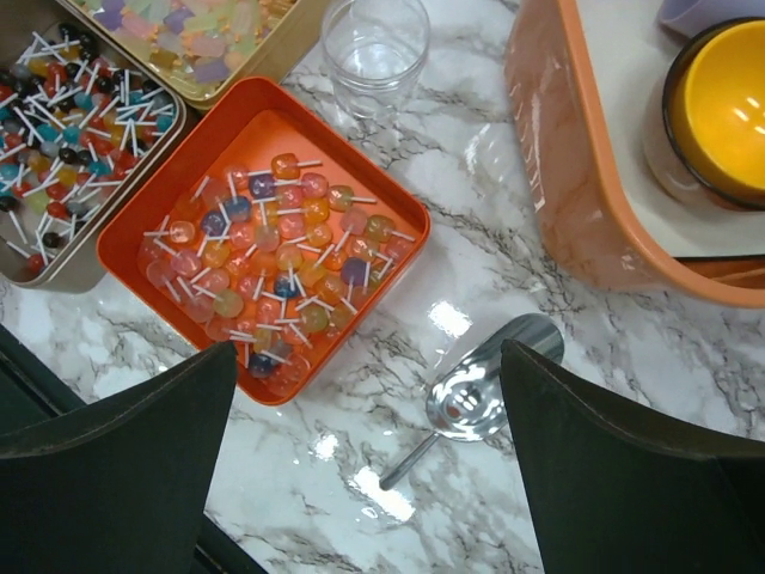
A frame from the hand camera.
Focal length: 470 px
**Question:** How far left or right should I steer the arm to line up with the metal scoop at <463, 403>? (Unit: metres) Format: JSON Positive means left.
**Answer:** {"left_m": -0.066}

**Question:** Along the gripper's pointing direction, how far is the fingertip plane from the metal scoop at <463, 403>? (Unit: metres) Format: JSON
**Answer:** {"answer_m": 0.085}

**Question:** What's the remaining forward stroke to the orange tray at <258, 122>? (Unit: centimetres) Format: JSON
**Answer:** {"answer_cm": 28.2}

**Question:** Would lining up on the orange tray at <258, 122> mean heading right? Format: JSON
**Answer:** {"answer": false}

